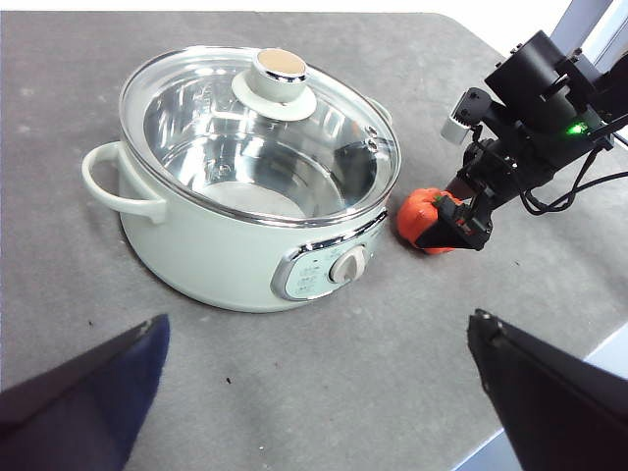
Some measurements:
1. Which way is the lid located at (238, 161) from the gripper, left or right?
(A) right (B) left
(B) left
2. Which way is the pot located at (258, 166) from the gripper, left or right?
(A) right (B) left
(B) left
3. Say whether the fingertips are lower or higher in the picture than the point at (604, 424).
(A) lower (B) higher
(B) higher
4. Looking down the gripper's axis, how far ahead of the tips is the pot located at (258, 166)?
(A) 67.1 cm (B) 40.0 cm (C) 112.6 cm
(B) 40.0 cm
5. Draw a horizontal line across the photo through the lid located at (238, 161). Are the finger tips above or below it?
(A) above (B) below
(B) below
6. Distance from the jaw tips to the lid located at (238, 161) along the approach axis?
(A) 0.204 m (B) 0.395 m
(B) 0.395 m
